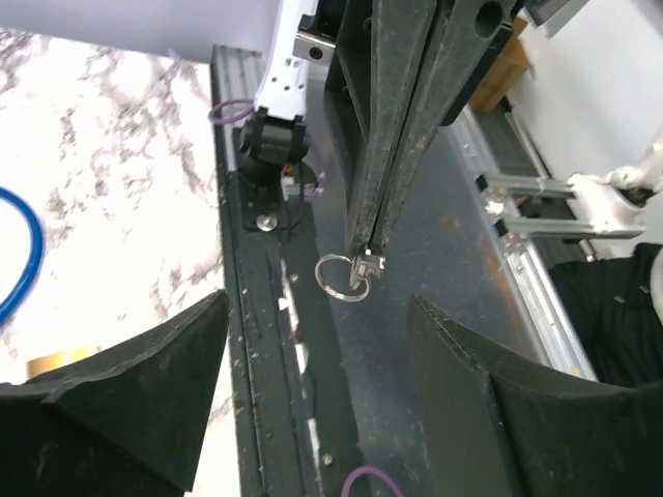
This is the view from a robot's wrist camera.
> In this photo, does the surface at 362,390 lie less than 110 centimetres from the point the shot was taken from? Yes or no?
Yes.
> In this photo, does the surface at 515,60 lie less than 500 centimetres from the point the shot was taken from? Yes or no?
Yes.
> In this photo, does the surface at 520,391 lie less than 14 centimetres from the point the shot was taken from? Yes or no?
Yes.
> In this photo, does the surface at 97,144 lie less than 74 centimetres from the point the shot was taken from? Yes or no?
Yes.
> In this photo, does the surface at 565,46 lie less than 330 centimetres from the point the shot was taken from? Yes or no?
Yes.
